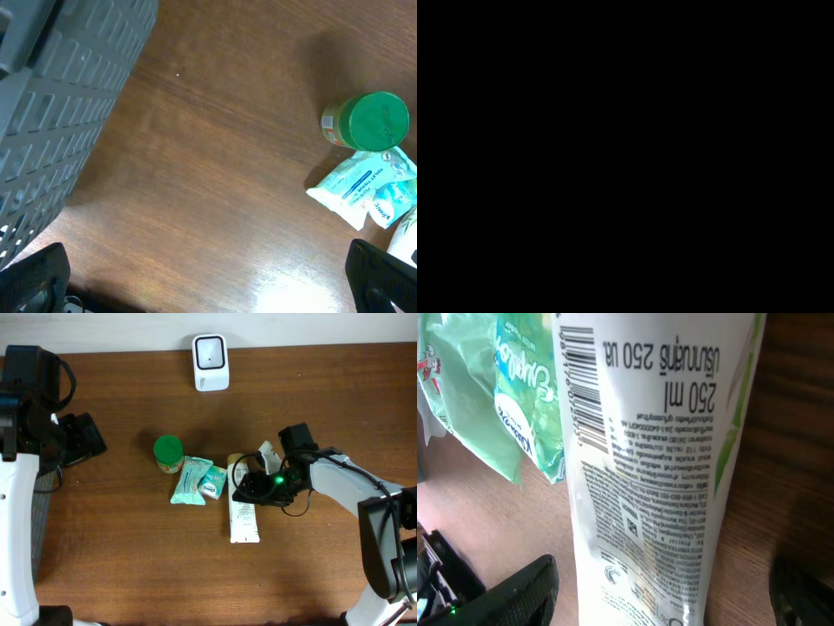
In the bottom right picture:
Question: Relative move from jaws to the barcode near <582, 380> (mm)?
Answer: To get to the barcode near <582, 380>: 16 millimeters to the left, 63 millimeters up and 12 millimeters back.

